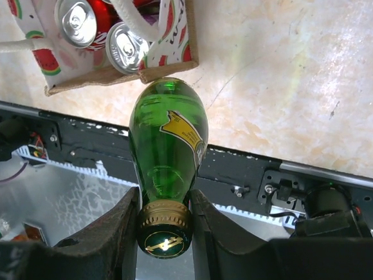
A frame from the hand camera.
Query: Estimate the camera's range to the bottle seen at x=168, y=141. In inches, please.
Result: 6.0in
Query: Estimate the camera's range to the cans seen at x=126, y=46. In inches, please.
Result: 10.6in
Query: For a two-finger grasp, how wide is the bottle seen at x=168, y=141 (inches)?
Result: 1.5in
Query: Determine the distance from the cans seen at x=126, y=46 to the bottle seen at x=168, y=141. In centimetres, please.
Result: 16.7cm
